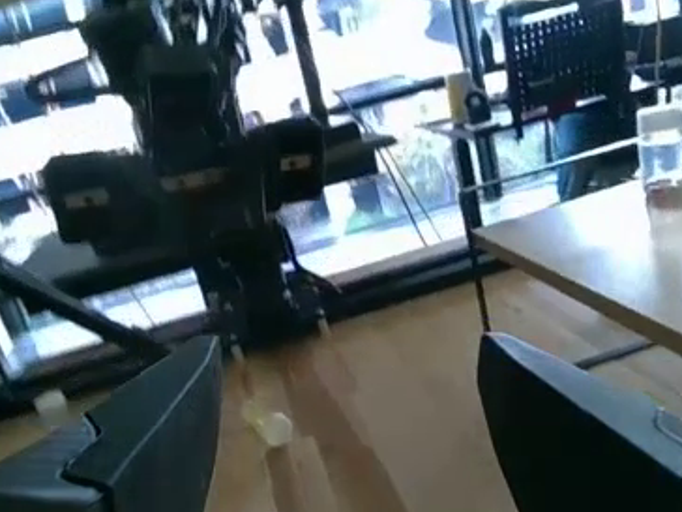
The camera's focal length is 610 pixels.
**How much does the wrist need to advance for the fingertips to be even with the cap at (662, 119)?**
362 mm

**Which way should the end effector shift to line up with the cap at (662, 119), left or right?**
Right

